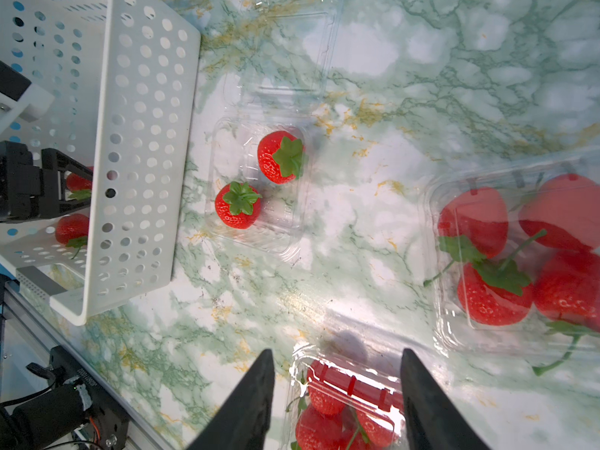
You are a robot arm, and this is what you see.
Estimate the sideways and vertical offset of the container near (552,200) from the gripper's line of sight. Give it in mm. right 118 mm, then up 36 mm
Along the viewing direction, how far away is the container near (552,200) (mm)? 135 mm
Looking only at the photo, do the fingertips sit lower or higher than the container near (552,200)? lower
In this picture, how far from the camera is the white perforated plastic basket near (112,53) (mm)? 190 mm
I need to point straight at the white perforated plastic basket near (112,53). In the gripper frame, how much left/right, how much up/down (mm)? left 168 mm, then up 108 mm
